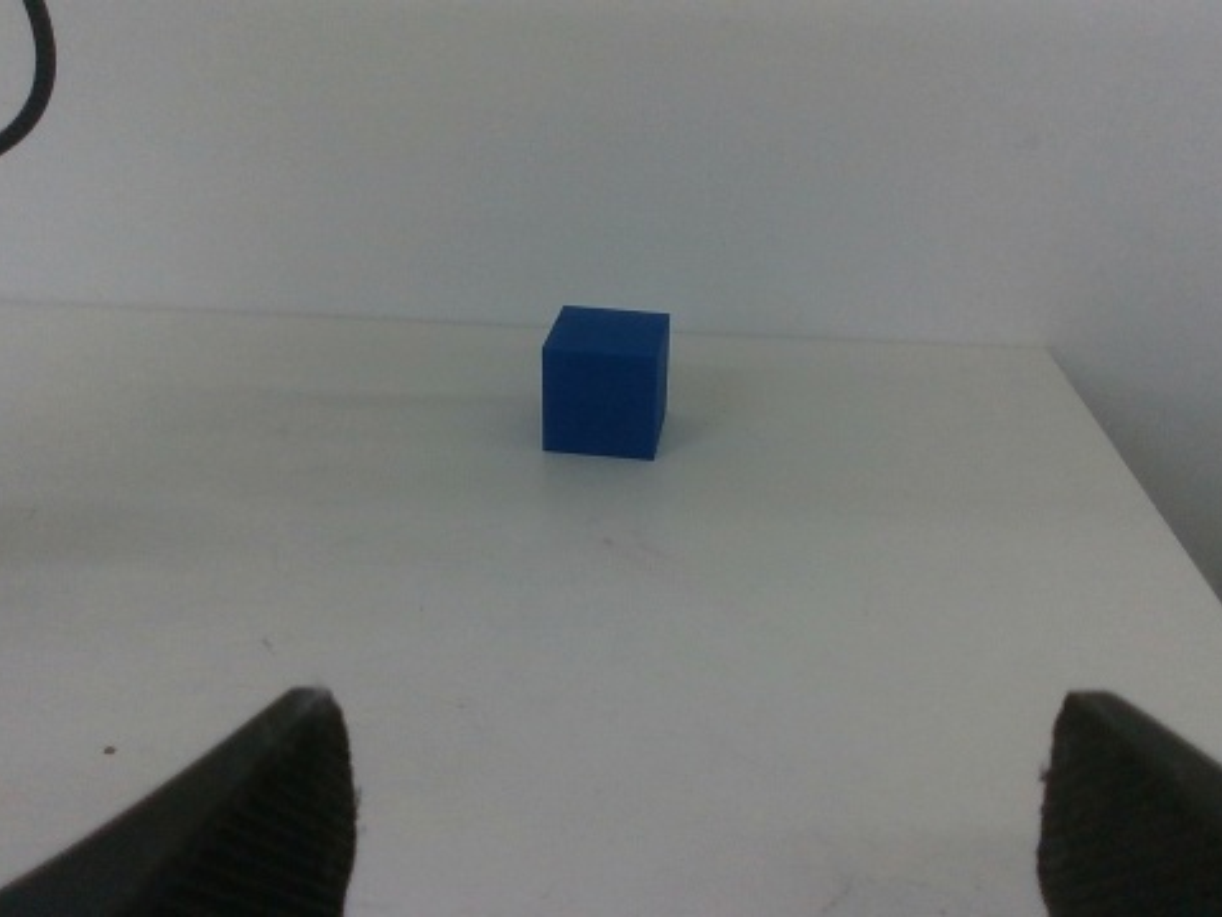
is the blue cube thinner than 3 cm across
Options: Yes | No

No

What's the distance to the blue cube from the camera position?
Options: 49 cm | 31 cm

49 cm

